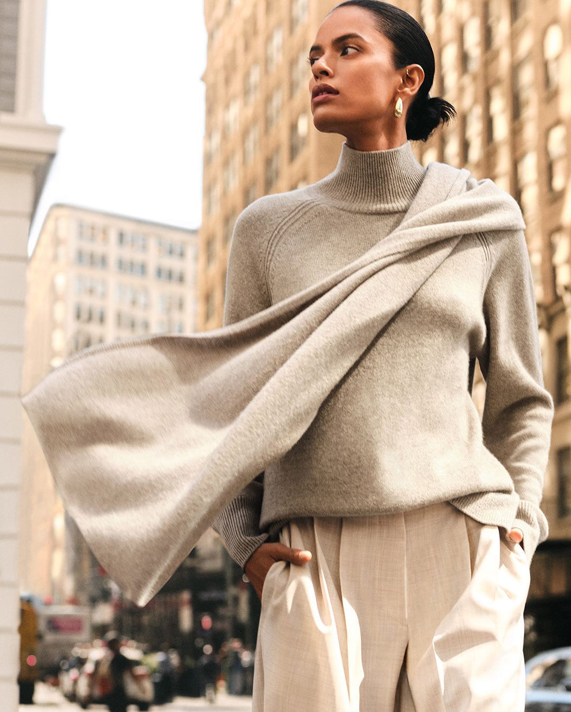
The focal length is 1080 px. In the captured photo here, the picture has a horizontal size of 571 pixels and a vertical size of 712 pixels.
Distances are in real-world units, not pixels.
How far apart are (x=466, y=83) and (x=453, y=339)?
26.9 metres

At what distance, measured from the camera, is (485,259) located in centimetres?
177

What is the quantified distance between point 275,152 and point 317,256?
4023cm

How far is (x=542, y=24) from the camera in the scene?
24031mm

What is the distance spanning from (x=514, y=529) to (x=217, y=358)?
516 millimetres

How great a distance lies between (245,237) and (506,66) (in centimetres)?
2529

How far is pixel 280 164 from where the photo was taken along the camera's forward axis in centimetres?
4034

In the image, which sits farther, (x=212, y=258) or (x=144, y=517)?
(x=212, y=258)

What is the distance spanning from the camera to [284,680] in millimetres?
1521

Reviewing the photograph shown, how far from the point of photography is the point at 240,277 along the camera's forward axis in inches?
74.2

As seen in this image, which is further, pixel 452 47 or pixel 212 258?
pixel 212 258

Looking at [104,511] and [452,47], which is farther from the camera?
[452,47]

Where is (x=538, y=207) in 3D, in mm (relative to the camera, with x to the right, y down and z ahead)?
(5487, -3229, 23516)

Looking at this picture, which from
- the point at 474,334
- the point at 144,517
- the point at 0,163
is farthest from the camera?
the point at 0,163

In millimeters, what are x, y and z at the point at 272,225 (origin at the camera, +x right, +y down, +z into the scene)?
(-21, -221, 1842)

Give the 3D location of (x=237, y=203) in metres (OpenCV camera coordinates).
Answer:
(-2.00, -6.40, 45.44)

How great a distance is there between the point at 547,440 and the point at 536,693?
8.24 meters

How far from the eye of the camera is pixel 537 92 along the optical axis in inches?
953

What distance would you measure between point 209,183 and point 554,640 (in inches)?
1220

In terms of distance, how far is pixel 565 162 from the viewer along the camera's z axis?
74.7 feet

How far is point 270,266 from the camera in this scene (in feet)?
5.98

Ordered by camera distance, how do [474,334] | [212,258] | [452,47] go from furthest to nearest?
[212,258]
[452,47]
[474,334]

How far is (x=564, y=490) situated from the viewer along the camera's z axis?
22.0 m
